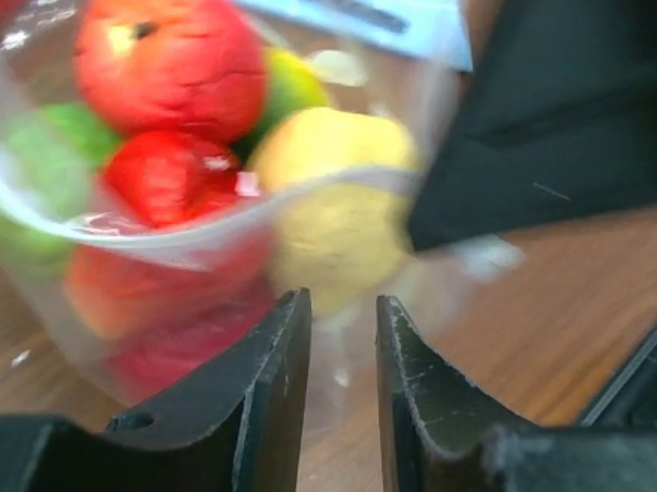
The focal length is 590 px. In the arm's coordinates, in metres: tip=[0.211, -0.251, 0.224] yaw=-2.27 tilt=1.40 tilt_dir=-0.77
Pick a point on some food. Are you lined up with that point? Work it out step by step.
Food: at (340, 240)
Spot straight below the gripper: (204, 441)
Gap right in the image ≈ 0.016 m
Gap up in the image ≈ 0.046 m
Image right, in the arm's axes = (cos(yaw), sin(yaw)) = (cos(-2.27), sin(-2.27)) = (-0.644, -0.765)
Image up, in the arm's axes = (-sin(yaw), cos(yaw)) = (0.765, -0.644)
Move = gap right × image right + gap up × image up = 0.016 × (-0.644, -0.765) + 0.046 × (0.765, -0.644) = (0.025, -0.042) m
Goal = tip + move = (0.211, -0.251) + (0.025, -0.042) = (0.236, -0.293) m
Distance to move = √(0.025² + (-0.042)²) = 0.049 m
Lined up (within 0.02 m)? 0.049 ≥ 0.02, so no
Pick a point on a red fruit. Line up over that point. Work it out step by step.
Red fruit: at (166, 50)
Spot straight below the gripper: (204, 441)
Gap right in the image ≈ -0.057 m
Gap up in the image ≈ 0.089 m
Image right, in the arm's axes = (cos(yaw), sin(yaw)) = (cos(-2.27), sin(-2.27)) = (-0.644, -0.765)
Image up, in the arm's axes = (-sin(yaw), cos(yaw)) = (0.765, -0.644)
Move = gap right × image right + gap up × image up = -0.057 × (-0.644, -0.765) + 0.089 × (0.765, -0.644) = (0.105, -0.014) m
Goal = tip + move = (0.211, -0.251) + (0.105, -0.014) = (0.316, -0.265) m
Distance to move = √(0.105² + (-0.014)²) = 0.106 m
Already lined up (within 0.02 m)? 0.106 ≥ 0.02, so no
